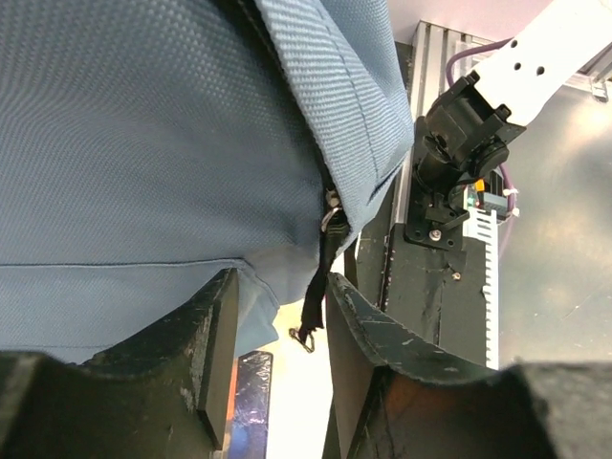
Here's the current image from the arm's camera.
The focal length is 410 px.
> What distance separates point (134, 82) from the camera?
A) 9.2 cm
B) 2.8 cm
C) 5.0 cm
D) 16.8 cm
A
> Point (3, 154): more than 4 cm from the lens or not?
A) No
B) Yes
B
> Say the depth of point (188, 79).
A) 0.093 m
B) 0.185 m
A
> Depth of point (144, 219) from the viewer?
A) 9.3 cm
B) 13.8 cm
B
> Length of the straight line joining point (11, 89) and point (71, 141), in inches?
0.8 in
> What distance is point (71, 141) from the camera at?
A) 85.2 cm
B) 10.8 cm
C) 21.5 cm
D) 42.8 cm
B
